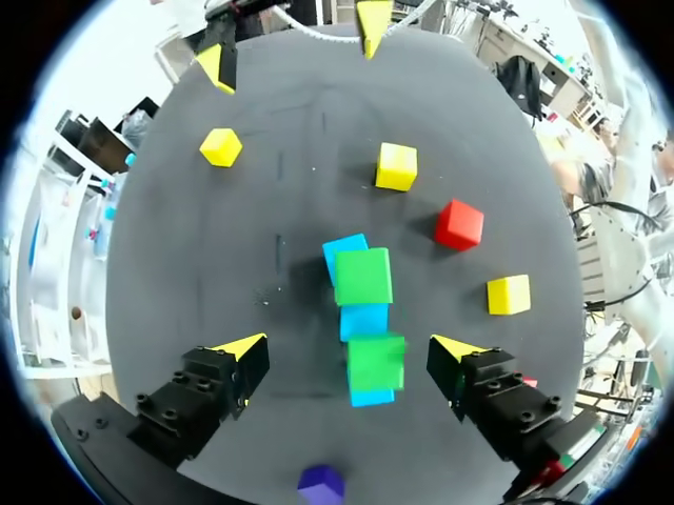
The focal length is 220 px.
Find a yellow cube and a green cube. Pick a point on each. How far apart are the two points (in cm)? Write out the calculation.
Yellow cube: pixel (396, 167), depth: about 16.5 cm
Green cube: pixel (361, 270), depth: about 11.8 cm
Difference across the image: about 8.5 cm
Depth difference = 16.5 - 11.8 = 4.7 cm
Straight-line distance = sqrt(difference across the image^2 + depth difference^2) = sqrt(8.5^2 + 4.7^2) = 9.7 cm
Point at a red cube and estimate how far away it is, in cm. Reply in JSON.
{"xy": [459, 221], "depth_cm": 15.5}
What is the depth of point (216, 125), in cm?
21.9
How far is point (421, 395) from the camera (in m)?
0.154
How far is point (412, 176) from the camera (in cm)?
16.7
